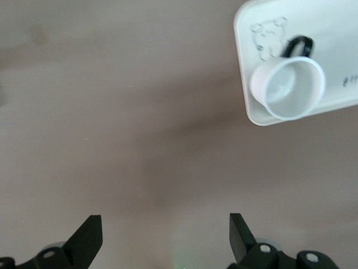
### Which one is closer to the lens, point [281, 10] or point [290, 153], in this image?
Point [281, 10].

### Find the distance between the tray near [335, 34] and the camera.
0.376 metres.

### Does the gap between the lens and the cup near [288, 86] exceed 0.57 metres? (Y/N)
N.

